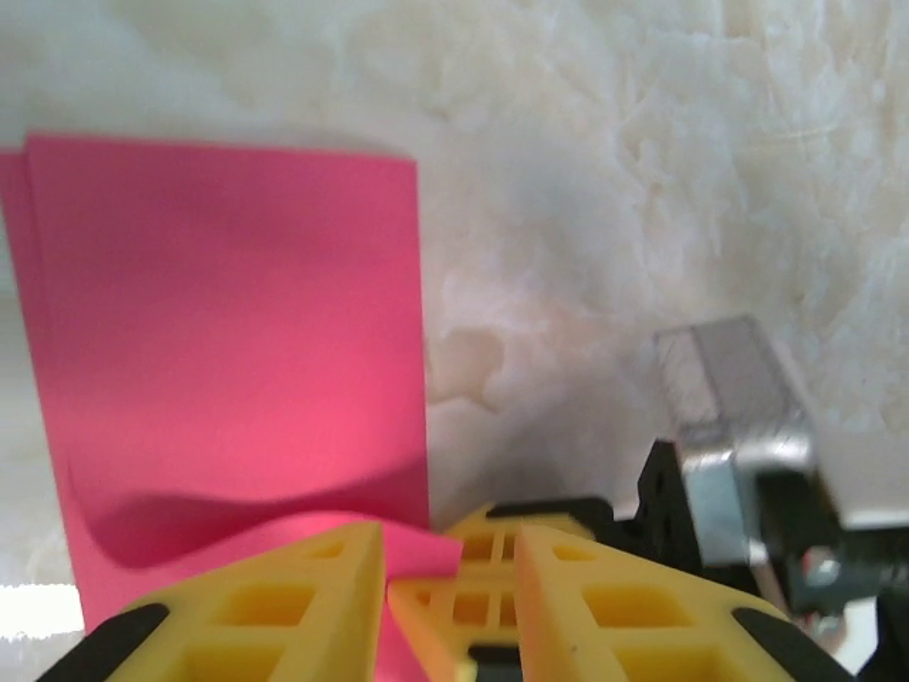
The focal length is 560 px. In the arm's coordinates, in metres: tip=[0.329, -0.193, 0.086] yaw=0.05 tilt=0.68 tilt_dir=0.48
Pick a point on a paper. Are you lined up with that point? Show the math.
Paper: at (219, 297)
Spot straight below the gripper: (288, 429)
Offset right in the image ≈ -0.015 m
Offset up in the image ≈ 0.038 m
Image right, in the arm's axes = (cos(yaw), sin(yaw)) = (cos(0.05), sin(0.05)) = (0.999, 0.050)
Image up, in the arm's axes = (-sin(yaw), cos(yaw)) = (-0.050, 0.999)
Move = offset right * image right + offset up * image up = -0.015 * (0.999, 0.050) + 0.038 * (-0.050, 0.999) = (-0.017, 0.037) m
Target = tip + move = (0.329, -0.193) + (-0.017, 0.037) = (0.312, -0.156) m
Length of the move = sqrt((-0.017)^2 + 0.037^2) = 0.041 m
Lined up (within 0.02 m)? 0.041 >= 0.02, so no
